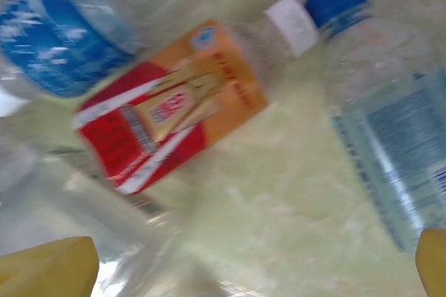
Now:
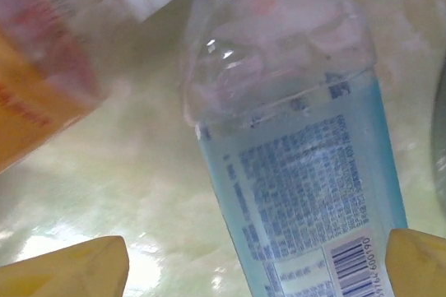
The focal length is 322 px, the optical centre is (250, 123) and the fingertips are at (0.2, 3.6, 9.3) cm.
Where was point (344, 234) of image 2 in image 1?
[439, 161]
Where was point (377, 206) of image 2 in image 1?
out of view
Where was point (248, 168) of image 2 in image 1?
[371, 124]
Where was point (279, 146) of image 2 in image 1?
[388, 110]
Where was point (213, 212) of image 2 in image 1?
[327, 187]
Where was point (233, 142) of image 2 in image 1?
[361, 111]
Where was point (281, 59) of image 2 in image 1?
[381, 64]
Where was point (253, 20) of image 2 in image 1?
[361, 47]
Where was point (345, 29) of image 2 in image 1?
[415, 42]
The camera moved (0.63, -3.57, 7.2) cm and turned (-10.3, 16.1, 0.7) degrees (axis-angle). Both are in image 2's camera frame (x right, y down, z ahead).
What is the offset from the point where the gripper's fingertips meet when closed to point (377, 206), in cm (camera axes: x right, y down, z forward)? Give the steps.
Same point in image 1: out of view, so can't triangulate
Depth by eye: about 8.9 cm
Right of the camera = (x - centre x) * depth / focal length = (377 - 250) * 8.9 / 322 = 3.5 cm
Down from the camera = (y - centre y) * depth / focal length = (206 - 123) * 8.9 / 322 = 2.3 cm
Offset = (right, down, depth) - fingertips = (3.5, 2.3, 8.9) - (0.2, 3.6, 9.3) = (3.3, -1.3, -0.4) cm
If I closed now, would that point be between the fingertips? maybe
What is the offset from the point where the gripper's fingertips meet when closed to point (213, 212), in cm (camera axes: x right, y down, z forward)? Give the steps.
Same point in image 1: (327, 187)
Lens distortion: small
With the camera's turn undone = (327, 187) rotated by (10.3, -16.1, -0.7) degrees = (235, 127)
Parallax in y = 127 - 212 = -85 px
Pixels from centre = 127 - 123 = 4 px
Depth = (focal length * move down - pixels from centre * move ahead) / parallax = (322 * (-3.57) - 4 * 7.2) / (-85) = (-1149.54 - 28.8) / (-85) = -1178.34 / (-85) = 13.9 cm
Right of the camera = (x - centre x) * depth / focal length = (213 - 250) * 13.9 / 322 = -1.6 cm
Down from the camera = (y - centre y) * depth / focal length = (212 - 123) * 13.9 / 322 = 3.8 cm
Offset = (right, down, depth) - fingertips = (-1.6, 3.8, 13.9) - (0.2, 3.6, 9.3) = (-1.8, 0.2, 4.6) cm
If I closed now, would that point be between the fingertips? no
